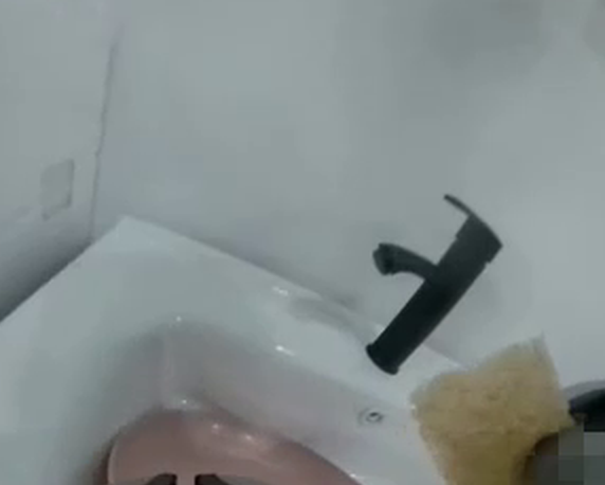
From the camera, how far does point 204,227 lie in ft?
1.261

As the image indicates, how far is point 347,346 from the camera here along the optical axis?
0.364m

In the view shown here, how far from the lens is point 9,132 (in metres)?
0.182

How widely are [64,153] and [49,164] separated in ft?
0.084

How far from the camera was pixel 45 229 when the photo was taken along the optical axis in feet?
0.868

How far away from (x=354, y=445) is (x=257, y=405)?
127mm

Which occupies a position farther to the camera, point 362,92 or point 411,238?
point 411,238

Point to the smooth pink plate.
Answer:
(237,462)

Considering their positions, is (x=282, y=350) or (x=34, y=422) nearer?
(x=34, y=422)

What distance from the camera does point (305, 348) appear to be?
327mm

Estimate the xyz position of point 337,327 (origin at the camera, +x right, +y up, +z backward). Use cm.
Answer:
(4.4, -9.7, -38.2)

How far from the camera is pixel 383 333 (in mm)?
368

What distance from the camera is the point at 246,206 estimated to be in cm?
38.3

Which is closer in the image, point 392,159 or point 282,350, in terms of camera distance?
point 282,350

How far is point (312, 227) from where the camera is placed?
15.56 inches

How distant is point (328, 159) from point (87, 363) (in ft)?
1.037

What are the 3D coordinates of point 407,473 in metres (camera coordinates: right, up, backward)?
(0.152, -0.270, -0.351)

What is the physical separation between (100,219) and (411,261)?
36.6cm
